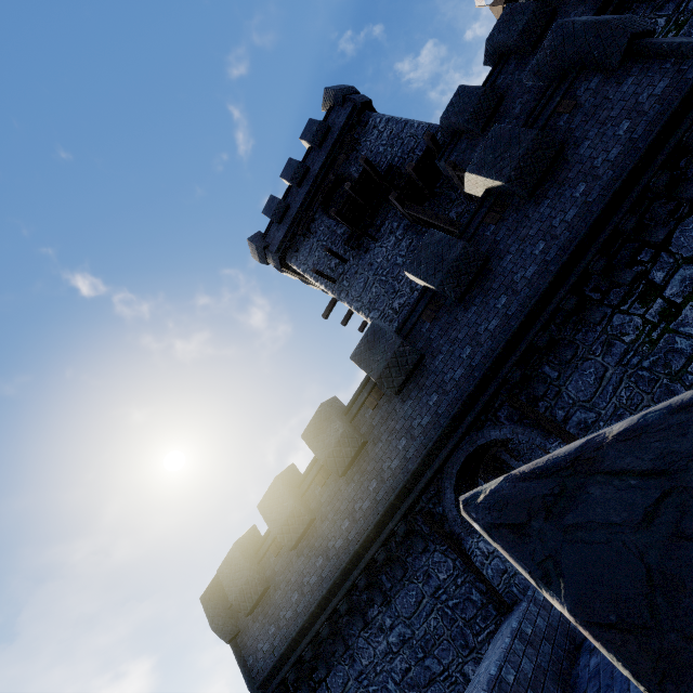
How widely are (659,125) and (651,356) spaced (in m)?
4.87

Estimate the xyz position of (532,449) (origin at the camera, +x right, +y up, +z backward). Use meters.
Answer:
(12.64, -7.04, -23.59)

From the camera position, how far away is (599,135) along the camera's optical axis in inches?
313

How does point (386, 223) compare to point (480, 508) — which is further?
point (386, 223)

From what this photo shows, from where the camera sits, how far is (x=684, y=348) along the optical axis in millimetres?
6816

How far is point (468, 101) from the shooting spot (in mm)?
12758

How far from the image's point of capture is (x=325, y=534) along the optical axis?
10.4 m

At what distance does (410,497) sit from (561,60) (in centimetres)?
1172

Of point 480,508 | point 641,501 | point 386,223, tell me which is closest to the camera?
point 641,501

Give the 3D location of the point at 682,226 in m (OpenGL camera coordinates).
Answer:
(6.95, 2.47, -7.16)

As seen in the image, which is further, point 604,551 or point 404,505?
point 404,505

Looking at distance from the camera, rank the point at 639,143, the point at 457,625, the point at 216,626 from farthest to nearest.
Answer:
the point at 216,626
the point at 457,625
the point at 639,143

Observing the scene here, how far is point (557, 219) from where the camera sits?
816 cm

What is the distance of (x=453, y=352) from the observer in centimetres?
907

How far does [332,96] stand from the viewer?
813 inches

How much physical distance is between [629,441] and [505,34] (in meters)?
16.8

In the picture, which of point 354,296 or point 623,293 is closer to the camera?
point 623,293

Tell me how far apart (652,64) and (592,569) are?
11.2m

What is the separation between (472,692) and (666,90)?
38.9 feet

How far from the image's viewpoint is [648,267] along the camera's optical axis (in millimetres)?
7379

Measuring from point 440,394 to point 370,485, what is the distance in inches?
129

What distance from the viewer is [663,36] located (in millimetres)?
10375

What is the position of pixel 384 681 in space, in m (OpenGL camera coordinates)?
(1.00, -8.75, -9.05)
